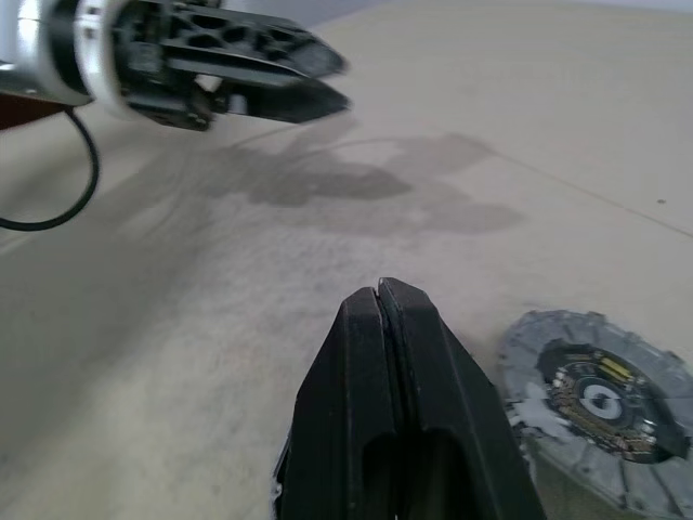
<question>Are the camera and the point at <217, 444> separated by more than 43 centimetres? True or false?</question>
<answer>False</answer>
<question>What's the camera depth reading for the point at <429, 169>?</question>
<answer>Roughly 32.8 centimetres</answer>
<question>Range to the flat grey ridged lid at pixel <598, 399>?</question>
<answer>Roughly 15.2 centimetres</answer>
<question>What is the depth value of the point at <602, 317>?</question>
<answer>Roughly 17.9 centimetres</answer>
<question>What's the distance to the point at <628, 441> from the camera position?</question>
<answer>Roughly 13.9 centimetres</answer>
